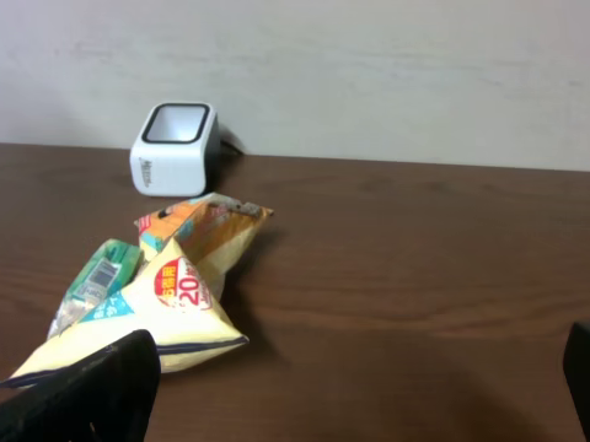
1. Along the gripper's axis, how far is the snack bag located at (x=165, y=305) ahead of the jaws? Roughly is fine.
Roughly 11 centimeters.
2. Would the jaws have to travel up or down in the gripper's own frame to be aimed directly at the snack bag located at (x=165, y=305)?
For pointing at the snack bag located at (x=165, y=305), the required vertical shift in the gripper frame is down.
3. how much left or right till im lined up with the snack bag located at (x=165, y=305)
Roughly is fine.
From here, 11 centimeters to the left.
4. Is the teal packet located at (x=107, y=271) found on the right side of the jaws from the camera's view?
no
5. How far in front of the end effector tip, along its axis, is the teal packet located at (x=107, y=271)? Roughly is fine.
Estimated 18 centimeters.
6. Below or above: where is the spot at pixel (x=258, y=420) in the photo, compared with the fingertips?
In the photo, the spot at pixel (x=258, y=420) is below the fingertips.
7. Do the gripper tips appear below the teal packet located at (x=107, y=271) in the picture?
Yes.
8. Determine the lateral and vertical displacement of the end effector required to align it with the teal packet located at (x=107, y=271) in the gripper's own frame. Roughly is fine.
Move 19 centimeters to the left and 9 centimeters down.
